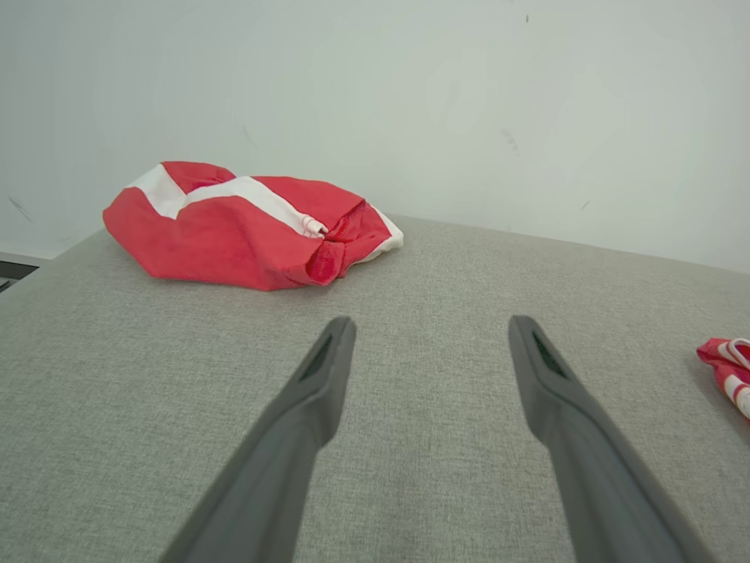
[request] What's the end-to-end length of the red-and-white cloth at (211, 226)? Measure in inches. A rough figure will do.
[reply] 10
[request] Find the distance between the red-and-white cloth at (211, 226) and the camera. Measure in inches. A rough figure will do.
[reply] 11
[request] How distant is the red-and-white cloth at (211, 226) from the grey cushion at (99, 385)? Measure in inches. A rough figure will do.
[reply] 5
